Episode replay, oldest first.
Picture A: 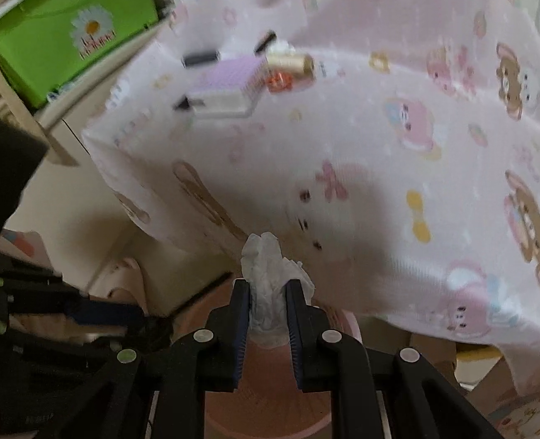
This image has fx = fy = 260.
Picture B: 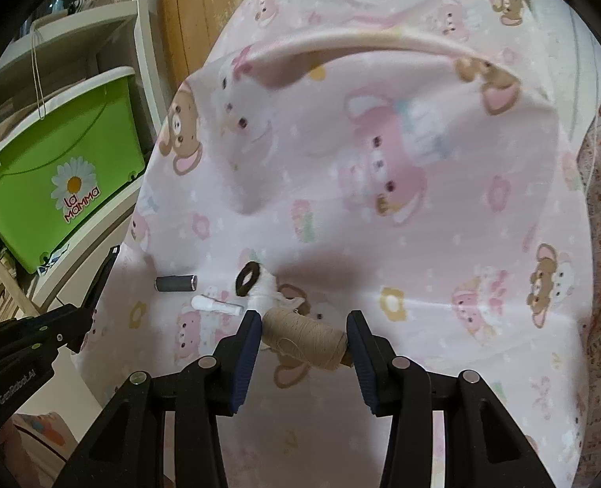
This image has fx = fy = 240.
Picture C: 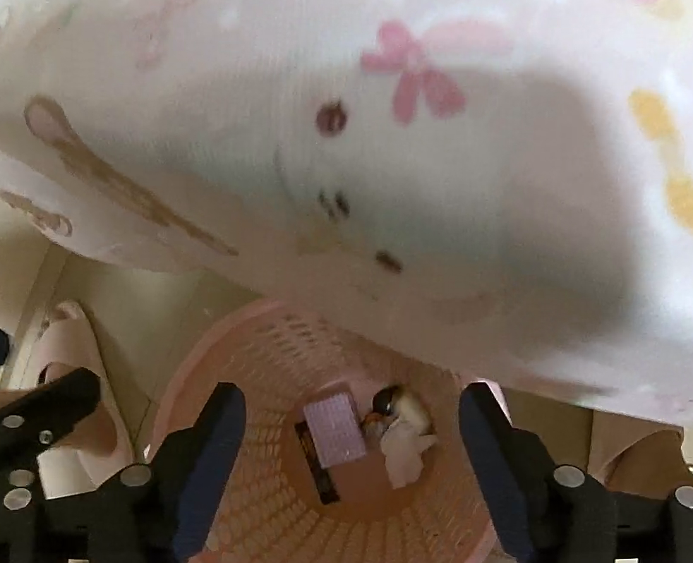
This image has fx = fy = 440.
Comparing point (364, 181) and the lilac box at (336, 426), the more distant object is the lilac box at (336, 426).
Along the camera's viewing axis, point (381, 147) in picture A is 16.1 centimetres out.
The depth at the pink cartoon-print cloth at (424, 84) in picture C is 7.7 centimetres.
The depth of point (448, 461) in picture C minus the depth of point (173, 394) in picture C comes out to 12.4 centimetres.
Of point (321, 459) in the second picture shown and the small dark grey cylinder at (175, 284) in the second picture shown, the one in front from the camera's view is point (321, 459) in the second picture shown.
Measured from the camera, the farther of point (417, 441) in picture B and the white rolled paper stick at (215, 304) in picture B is the white rolled paper stick at (215, 304) in picture B.
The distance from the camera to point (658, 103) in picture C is 7.0 centimetres.
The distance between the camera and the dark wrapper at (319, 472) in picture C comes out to 43.5 centimetres.
